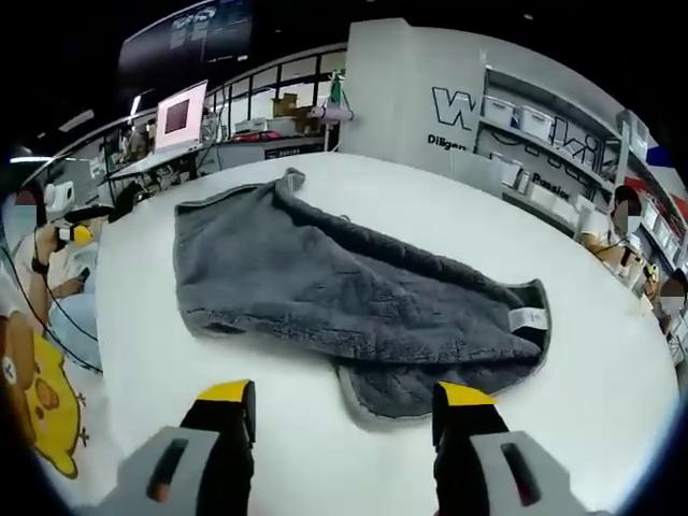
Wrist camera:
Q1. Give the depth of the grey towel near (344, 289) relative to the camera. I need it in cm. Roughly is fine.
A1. about 22cm

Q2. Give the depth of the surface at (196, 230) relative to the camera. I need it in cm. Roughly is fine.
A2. about 32cm

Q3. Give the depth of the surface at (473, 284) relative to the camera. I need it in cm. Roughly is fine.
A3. about 25cm

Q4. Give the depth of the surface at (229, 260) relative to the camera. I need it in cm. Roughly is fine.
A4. about 24cm

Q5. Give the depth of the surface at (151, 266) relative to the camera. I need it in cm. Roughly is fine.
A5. about 25cm

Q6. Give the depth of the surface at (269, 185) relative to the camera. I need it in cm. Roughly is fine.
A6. about 42cm

